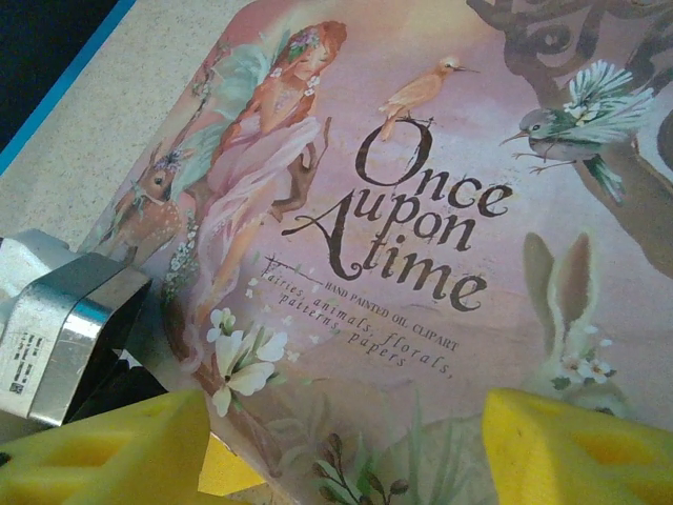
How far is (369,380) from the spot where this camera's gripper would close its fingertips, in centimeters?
2.0

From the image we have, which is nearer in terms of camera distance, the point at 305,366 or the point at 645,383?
the point at 645,383

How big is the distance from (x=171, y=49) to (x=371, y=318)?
43.0 cm

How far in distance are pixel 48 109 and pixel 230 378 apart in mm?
574

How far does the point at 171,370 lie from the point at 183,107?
129mm

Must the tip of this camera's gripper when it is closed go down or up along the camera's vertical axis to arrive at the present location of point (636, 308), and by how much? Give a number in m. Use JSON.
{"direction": "up", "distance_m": 0.023}

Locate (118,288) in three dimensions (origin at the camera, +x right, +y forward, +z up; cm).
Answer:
(-7.2, 13.4, -1.1)

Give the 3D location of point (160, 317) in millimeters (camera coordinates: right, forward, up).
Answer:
(-68, 156, -23)

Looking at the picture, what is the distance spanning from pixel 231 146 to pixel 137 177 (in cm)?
5.9

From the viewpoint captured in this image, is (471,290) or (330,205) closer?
(471,290)

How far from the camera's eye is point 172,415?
0.256ft

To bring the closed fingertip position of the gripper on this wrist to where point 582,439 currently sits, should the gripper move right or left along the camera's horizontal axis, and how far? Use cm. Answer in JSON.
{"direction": "right", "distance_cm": 4.1}

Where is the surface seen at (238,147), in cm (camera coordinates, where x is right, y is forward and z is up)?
(-4.2, 17.2, 4.6)

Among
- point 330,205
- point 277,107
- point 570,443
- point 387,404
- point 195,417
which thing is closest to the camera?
point 570,443

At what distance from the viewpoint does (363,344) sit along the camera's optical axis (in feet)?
0.382

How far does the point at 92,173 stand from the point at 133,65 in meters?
0.141

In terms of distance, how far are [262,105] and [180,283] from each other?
0.268ft

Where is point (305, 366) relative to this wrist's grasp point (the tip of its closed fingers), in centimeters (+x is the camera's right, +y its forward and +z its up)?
(-1.1, 2.9, 0.2)

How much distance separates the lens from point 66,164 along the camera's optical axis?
0.436 m

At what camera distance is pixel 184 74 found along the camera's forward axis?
1.296 ft

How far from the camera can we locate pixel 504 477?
0.083 m

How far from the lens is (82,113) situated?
46.9cm

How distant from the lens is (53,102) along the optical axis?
0.535 metres

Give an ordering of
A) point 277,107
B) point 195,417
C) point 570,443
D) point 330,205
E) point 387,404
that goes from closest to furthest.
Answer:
point 570,443 → point 195,417 → point 387,404 → point 330,205 → point 277,107

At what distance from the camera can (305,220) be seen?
0.463 ft

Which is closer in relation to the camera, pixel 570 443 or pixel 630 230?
pixel 570 443

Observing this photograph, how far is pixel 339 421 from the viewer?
112 millimetres
